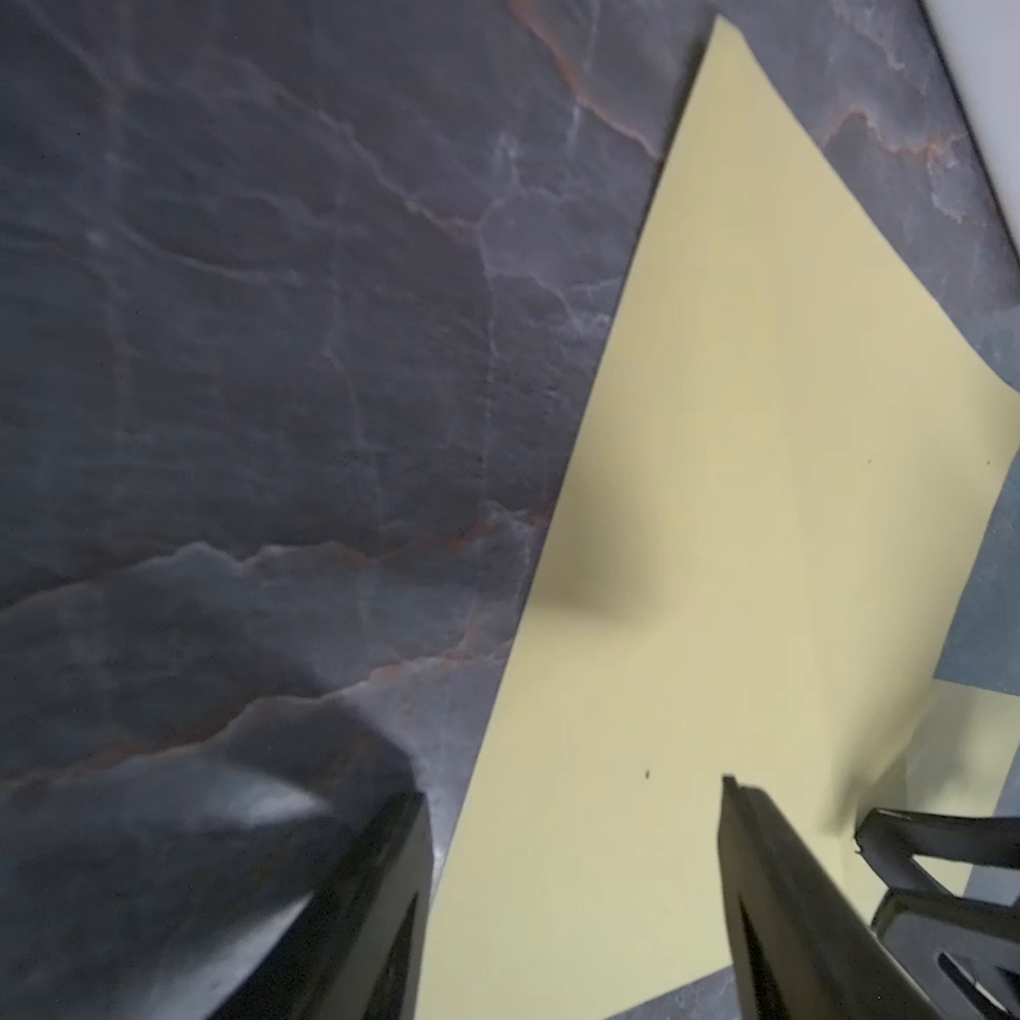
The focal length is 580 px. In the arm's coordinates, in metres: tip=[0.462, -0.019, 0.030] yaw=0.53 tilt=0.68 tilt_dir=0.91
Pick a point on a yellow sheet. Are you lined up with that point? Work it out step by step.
Yellow sheet: at (799, 439)
Going straight down, the gripper lands at: (515, 780)
Error right in the picture ≈ 0.077 m
Error up in the picture ≈ 0.053 m
Picture right, in the arm's axes = (cos(yaw), sin(yaw)) = (cos(0.53), sin(0.53)) = (0.863, 0.506)
Picture up, in the arm's axes = (-sin(yaw), cos(yaw)) = (-0.506, 0.863)
Move = error right * picture right + error up * picture up = 0.077 * (0.863, 0.506) + 0.053 * (-0.506, 0.863) = (0.040, 0.085) m
New position = tip + move = (0.462, -0.019) + (0.040, 0.085) = (0.502, 0.066) m
Length of the move = sqrt(0.040^2 + 0.085^2) = 0.094 m
Lined up (within 0.02 m)? 0.094 >= 0.02, so no
